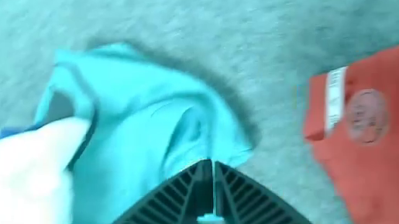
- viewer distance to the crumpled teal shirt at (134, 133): 24 cm.
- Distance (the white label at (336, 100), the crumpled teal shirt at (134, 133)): 14 cm.
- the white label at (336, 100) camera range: 24 cm.
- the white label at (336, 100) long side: 4 cm.
